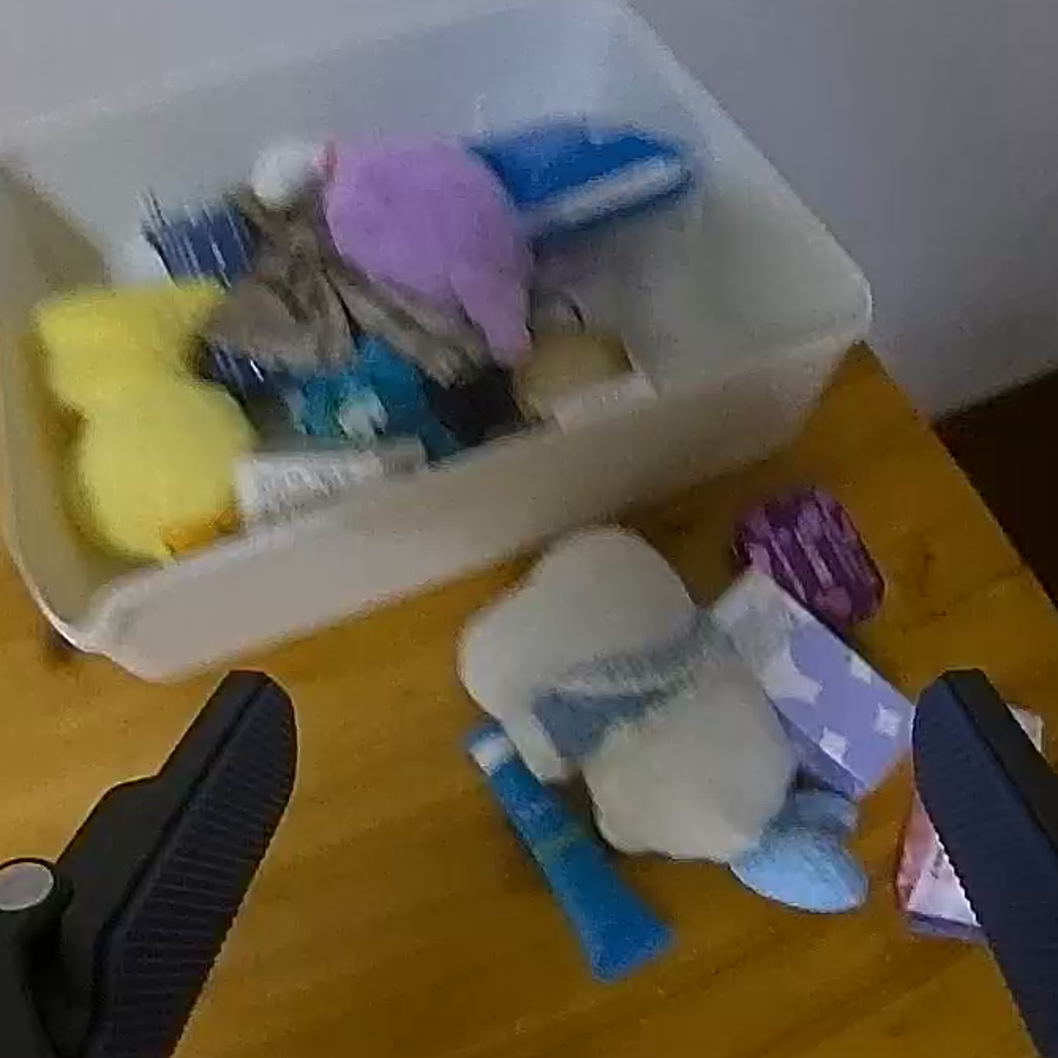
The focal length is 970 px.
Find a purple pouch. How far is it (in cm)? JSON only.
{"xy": [807, 551], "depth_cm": 34.7}
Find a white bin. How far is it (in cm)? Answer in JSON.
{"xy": [436, 544], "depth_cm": 31.7}
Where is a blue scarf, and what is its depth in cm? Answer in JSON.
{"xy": [641, 701], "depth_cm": 26.8}
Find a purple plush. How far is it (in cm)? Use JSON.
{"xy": [428, 236], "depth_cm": 35.2}
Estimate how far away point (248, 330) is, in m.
0.347
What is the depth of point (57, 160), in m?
0.361
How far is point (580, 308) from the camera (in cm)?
41.3
